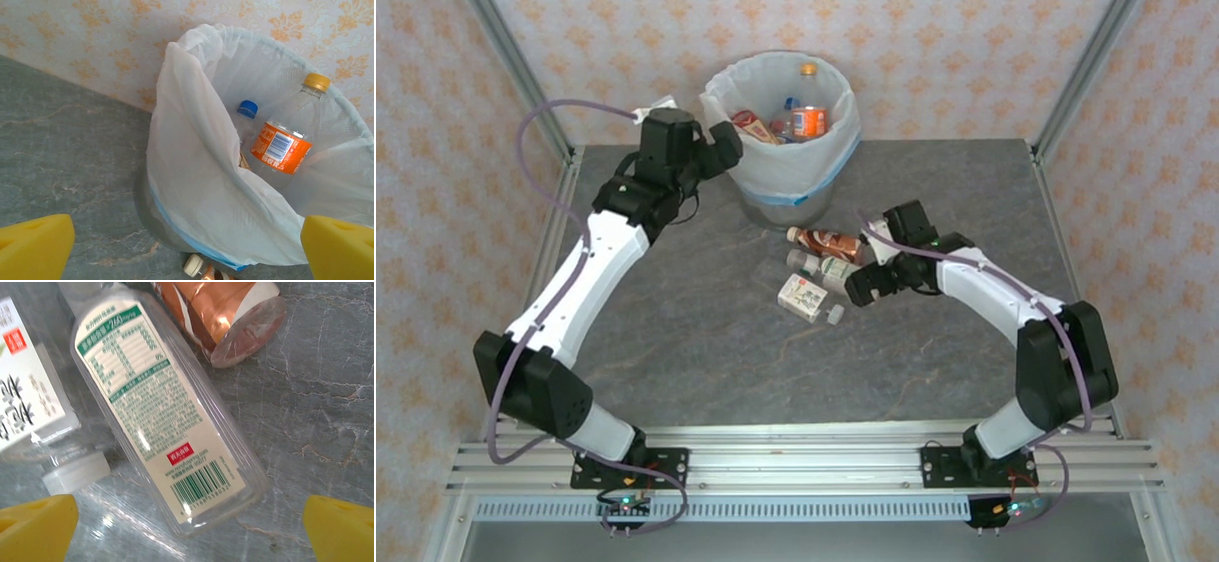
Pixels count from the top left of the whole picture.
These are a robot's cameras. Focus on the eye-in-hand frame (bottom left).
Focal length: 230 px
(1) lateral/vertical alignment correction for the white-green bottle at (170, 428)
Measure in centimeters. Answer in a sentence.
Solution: The offset is 1.0 cm to the left and 2.0 cm up.
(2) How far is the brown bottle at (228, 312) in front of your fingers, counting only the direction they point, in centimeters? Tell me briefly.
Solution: 5.4 cm.
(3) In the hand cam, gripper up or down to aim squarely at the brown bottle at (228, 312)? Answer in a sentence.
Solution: Go up to aim at the brown bottle at (228, 312).
